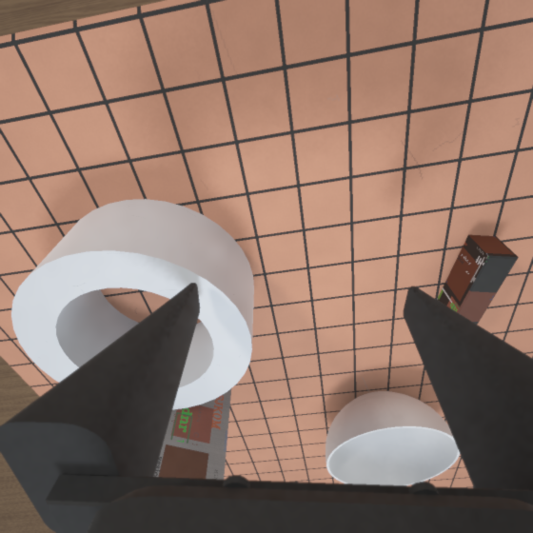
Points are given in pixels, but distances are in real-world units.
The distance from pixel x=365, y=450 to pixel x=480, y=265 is 208 millimetres.
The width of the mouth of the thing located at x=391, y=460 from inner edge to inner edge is 95 millimetres.
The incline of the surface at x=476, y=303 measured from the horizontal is 0 degrees.
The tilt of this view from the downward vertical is 36 degrees.
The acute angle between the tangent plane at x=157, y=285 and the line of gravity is 90 degrees.
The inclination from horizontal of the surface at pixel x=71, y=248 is 90 degrees.
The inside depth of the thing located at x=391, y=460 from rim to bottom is 39 millimetres.
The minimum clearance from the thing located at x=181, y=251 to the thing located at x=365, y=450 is 105 millimetres.
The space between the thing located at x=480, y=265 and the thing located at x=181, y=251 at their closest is 116 millimetres.
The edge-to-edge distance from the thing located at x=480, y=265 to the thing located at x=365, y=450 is 74 millimetres.
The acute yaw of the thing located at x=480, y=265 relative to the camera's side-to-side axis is 86 degrees.
